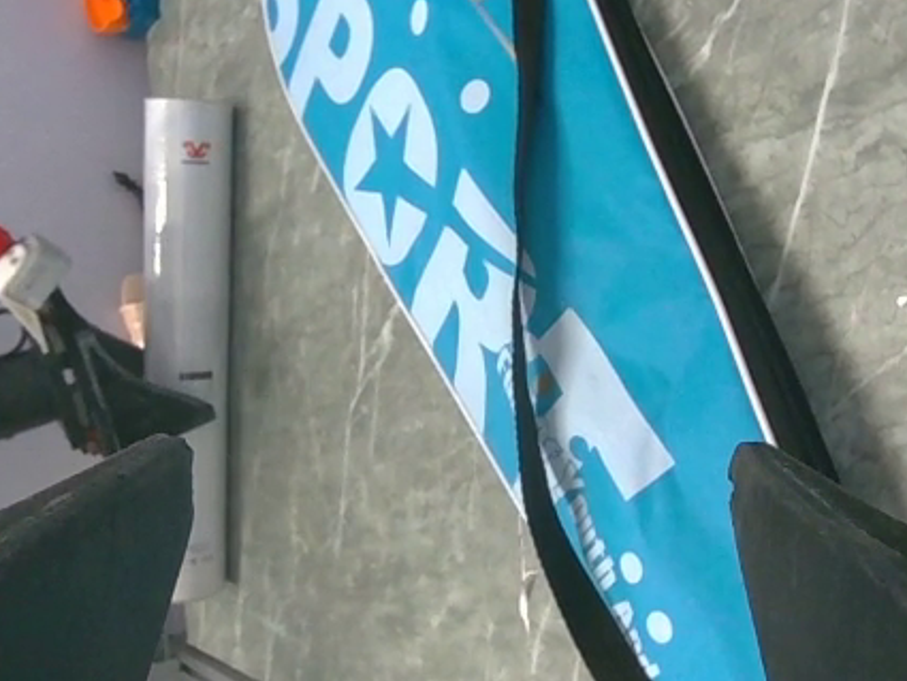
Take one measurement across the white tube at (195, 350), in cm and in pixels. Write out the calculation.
Physical size ≈ 6.2 cm
Opposite edges: (146, 350), (227, 350)
Size in the image = 227 − 146 = 81 px
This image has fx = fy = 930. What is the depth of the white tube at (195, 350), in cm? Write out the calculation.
Distance from the camera = focal length × physical size ÷ size in the image = 930 × 6.2 ÷ 81 = 71.2 cm
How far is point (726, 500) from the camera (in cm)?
32.9
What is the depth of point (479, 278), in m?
0.430
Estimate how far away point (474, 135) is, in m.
0.428
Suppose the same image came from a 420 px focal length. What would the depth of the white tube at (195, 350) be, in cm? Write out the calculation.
Distance from the camera = focal length × physical size ÷ size in the image = 420 × 6.2 ÷ 81 = 32.1 cm
